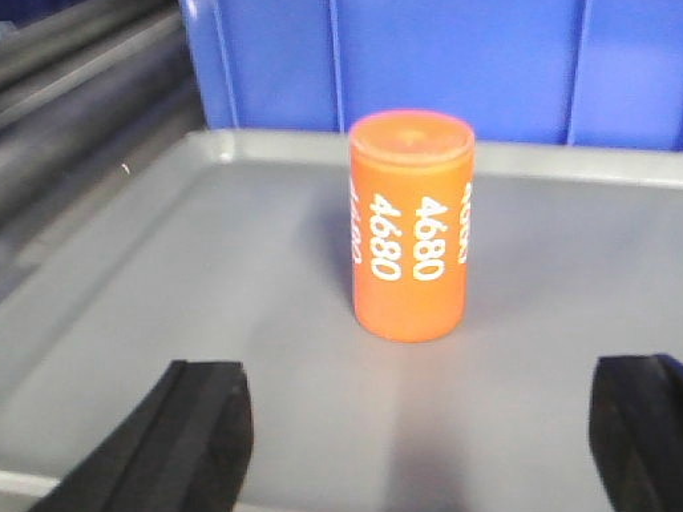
What's your best estimate of how long the orange capacitor is? Roughly is fine. It's 9 cm long.
The orange capacitor: how wide? Roughly is fine. I'd say 4 cm.
distance from camera to the orange capacitor? Roughly is fine. Its depth is about 23 cm.
